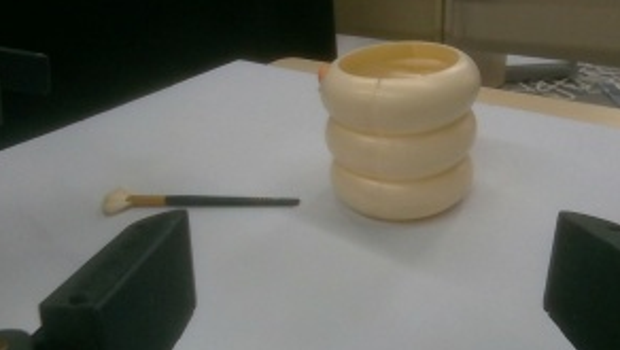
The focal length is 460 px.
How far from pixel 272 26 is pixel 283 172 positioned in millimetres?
908

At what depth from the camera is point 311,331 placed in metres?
0.238

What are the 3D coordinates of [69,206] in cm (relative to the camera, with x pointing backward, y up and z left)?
(-38.2, -2.7, 19.7)

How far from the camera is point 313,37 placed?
4.428 feet

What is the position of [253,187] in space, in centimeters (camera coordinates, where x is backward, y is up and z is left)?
(-37.5, -1.1, 4.5)

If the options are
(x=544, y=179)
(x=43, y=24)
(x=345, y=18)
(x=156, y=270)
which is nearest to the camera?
(x=156, y=270)

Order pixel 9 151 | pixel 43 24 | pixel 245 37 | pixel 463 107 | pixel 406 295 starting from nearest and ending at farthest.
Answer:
1. pixel 406 295
2. pixel 463 107
3. pixel 9 151
4. pixel 43 24
5. pixel 245 37

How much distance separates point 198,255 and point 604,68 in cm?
163.0

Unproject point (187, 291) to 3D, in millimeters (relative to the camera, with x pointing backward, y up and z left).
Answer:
(-94, -24, 25)

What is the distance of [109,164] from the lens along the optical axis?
442 millimetres

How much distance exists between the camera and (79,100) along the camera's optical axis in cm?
81.7

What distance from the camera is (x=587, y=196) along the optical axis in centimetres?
31.0

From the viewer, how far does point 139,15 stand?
34.56 inches

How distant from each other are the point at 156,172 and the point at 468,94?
0.902 feet

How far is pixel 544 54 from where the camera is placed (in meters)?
1.385

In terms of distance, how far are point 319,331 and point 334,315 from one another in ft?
0.046

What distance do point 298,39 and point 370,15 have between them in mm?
481

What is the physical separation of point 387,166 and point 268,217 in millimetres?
101

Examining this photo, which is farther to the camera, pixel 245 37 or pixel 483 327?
pixel 245 37

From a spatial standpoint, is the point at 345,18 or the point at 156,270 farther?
the point at 345,18

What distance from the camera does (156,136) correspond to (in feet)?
1.594

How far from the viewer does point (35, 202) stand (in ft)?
1.296

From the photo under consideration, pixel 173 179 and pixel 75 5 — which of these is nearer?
pixel 173 179
